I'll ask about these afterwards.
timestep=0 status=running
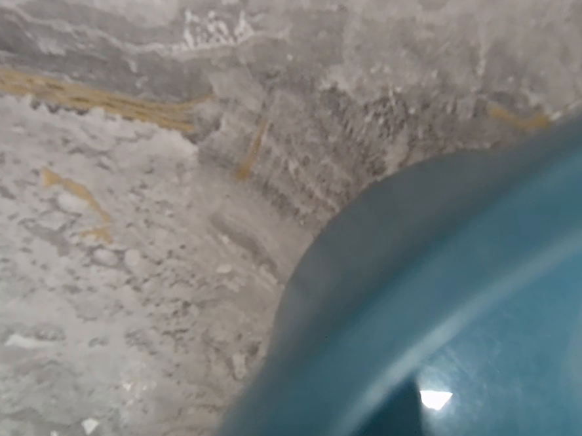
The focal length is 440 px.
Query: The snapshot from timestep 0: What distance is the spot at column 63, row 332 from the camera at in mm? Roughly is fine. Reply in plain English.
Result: The camera is 94 millimetres from the spot at column 63, row 332.
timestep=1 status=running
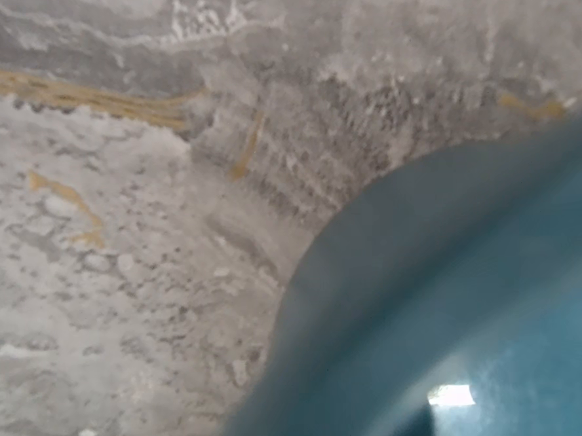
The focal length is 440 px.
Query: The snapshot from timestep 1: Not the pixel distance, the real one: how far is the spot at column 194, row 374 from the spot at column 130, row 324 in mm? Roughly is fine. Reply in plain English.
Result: About 16 millimetres.
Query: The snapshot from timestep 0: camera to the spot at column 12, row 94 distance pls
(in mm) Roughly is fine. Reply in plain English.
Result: Roughly 84 millimetres.
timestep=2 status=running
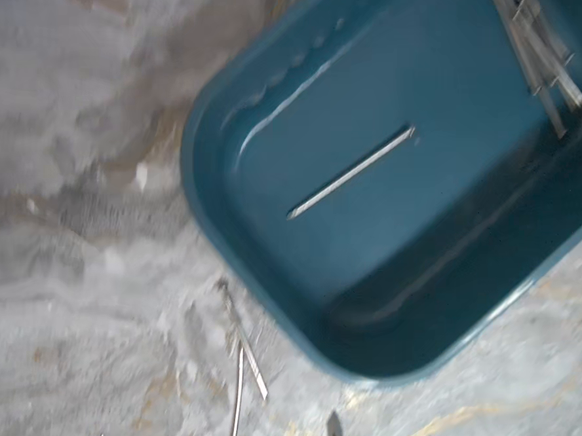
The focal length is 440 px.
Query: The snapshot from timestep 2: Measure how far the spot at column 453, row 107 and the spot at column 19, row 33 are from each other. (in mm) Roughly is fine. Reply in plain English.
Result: Around 244 millimetres.
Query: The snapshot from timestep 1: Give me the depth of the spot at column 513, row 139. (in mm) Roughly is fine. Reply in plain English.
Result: Roughly 82 millimetres from the viewpoint.
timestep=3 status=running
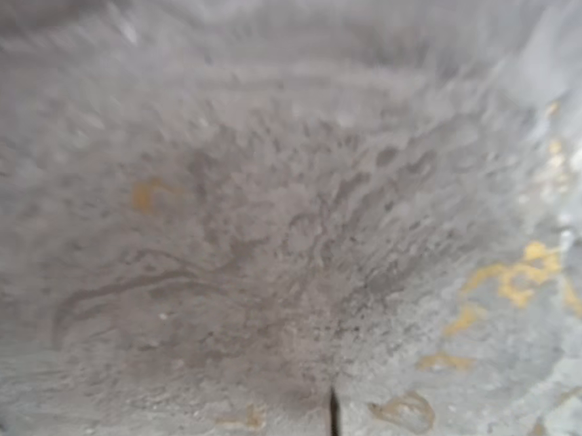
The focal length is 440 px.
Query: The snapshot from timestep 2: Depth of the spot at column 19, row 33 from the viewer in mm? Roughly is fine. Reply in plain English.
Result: It's 259 millimetres away.
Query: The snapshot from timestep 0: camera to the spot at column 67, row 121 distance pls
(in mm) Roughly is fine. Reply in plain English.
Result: Close to 85 millimetres.
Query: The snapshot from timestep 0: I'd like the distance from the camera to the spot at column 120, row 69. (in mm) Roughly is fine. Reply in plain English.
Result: It's 83 millimetres away.
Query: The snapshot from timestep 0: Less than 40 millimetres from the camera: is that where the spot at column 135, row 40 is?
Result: No.
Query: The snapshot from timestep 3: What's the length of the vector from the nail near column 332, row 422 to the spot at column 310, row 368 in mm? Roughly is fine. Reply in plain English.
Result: Estimated: 19 millimetres.
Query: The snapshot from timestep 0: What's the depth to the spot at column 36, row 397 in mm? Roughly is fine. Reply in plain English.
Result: 97 millimetres or so.
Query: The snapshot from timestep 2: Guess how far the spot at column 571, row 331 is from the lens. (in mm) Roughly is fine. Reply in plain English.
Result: Approximately 267 millimetres.
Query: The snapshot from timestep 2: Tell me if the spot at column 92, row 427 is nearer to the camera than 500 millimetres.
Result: Yes.
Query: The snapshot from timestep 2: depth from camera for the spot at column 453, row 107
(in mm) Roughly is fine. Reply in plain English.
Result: Looks like 258 millimetres.
